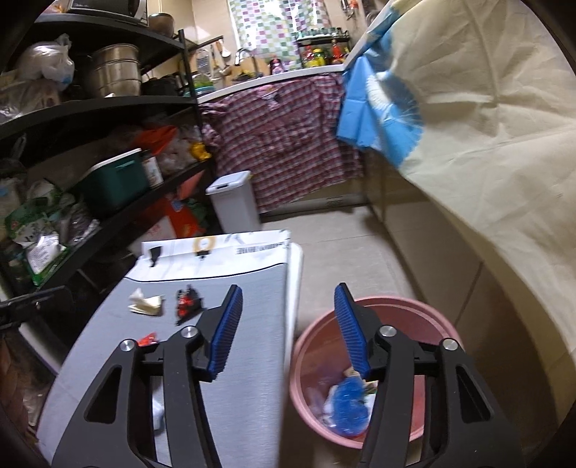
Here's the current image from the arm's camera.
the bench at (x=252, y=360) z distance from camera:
24.3 cm.
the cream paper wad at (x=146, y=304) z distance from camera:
34.8 cm.
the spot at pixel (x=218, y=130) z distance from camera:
106.9 cm.
